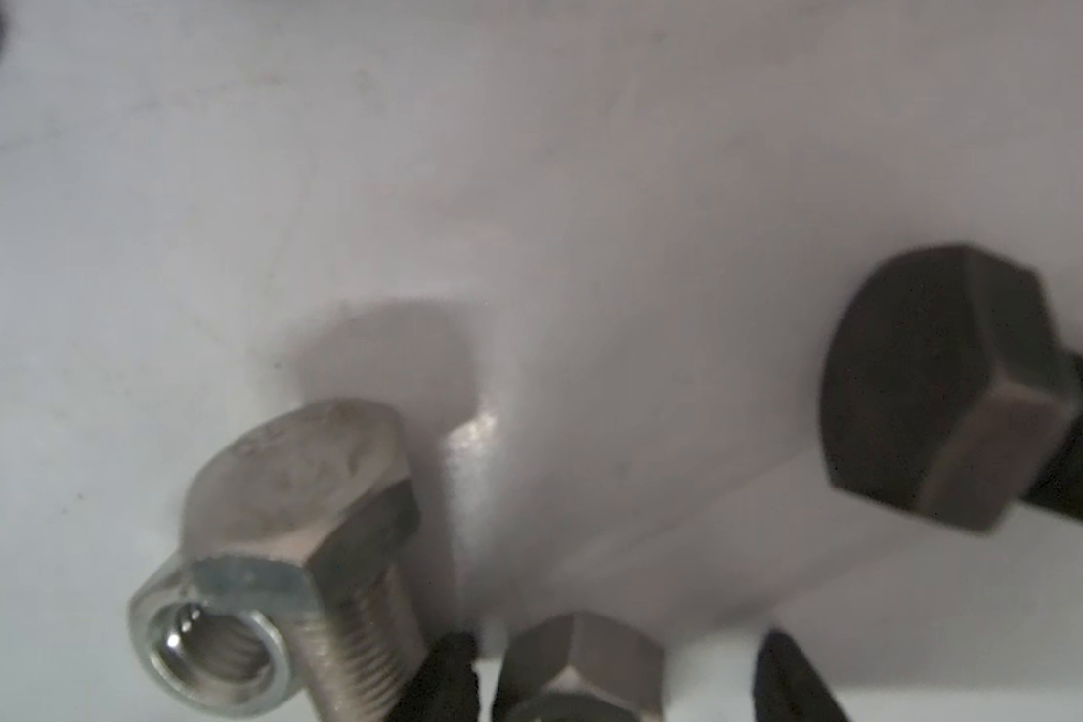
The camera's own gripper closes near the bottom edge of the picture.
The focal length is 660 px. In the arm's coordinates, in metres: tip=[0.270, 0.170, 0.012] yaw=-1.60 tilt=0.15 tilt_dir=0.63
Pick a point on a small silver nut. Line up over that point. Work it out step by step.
Small silver nut: pixel (577, 718)
Where the gripper would land: (616, 680)
Offset right in the image ≈ -0.004 m
Offset up in the image ≈ 0.004 m
Image right, in the arm's axes = (cos(yaw), sin(yaw)) = (cos(-1.60), sin(-1.60)) = (-0.029, -1.000)
Image up, in the arm's axes = (-sin(yaw), cos(yaw)) = (1.000, -0.029)
Move = offset right × image right + offset up × image up = -0.004 × (-0.029, -1.000) + 0.004 × (1.000, -0.029) = (0.004, 0.004) m
Goal = tip + move = (0.270, 0.170) + (0.004, 0.004) = (0.274, 0.174) m
Distance to move = √(0.004² + 0.004²) = 0.006 m
Lined up before the move (within 0.02 m)? 0.006 < 0.02, so yes
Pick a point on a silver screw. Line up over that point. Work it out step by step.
Silver screw: pixel (315, 555)
Where the gripper would land: (616, 680)
Offset right in the image ≈ -0.029 m
Offset up in the image ≈ 0.035 m
Image right, in the arm's axes = (cos(yaw), sin(yaw)) = (cos(-1.60), sin(-1.60)) = (-0.029, -1.000)
Image up, in the arm's axes = (-sin(yaw), cos(yaw)) = (1.000, -0.029)
Move = offset right × image right + offset up × image up = -0.029 × (-0.029, -1.000) + 0.035 × (1.000, -0.029) = (0.036, 0.028) m
Goal = tip + move = (0.270, 0.170) + (0.036, 0.028) = (0.306, 0.198) m
Distance to move = √(0.036² + 0.028²) = 0.046 m
Lined up before the move (within 0.02 m)? 0.046 ≥ 0.02, so no
